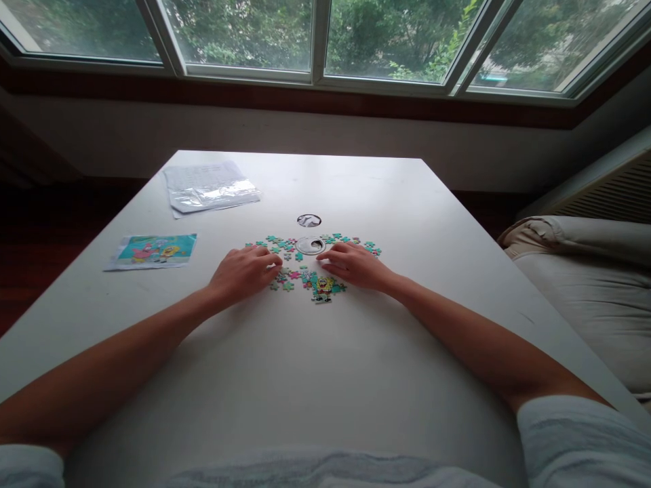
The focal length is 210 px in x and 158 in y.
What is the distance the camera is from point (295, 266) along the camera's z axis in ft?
1.399

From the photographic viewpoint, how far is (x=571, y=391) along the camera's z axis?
0.819 feet

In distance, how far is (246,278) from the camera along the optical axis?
32.0cm

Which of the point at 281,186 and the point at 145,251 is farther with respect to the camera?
the point at 281,186

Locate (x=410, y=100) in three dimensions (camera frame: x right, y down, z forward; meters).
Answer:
(0.475, -1.067, 1.204)

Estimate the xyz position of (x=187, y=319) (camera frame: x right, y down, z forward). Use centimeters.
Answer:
(-18.4, 13.3, 27.3)

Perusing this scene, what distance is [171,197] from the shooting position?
0.544 m

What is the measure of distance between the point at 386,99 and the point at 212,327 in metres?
1.610

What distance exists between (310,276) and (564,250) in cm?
137.5

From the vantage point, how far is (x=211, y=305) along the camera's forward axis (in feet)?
0.940

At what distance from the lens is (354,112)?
1.294 meters

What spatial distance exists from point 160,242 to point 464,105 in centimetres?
178.0

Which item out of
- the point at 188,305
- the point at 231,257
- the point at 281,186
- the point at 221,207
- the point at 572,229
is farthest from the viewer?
the point at 572,229

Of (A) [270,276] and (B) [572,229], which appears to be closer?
(A) [270,276]

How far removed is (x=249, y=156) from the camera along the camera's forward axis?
0.751 meters

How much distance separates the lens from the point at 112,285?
37.1cm

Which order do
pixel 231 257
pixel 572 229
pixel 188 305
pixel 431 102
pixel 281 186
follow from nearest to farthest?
pixel 188 305 → pixel 231 257 → pixel 281 186 → pixel 572 229 → pixel 431 102

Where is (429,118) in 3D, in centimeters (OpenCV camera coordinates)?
(66.8, -107.7, 139.6)

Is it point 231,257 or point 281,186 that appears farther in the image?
point 281,186

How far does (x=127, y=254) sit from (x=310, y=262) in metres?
0.378

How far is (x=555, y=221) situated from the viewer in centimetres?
107.8

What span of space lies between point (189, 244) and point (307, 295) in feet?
0.975

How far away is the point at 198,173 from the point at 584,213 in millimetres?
2540
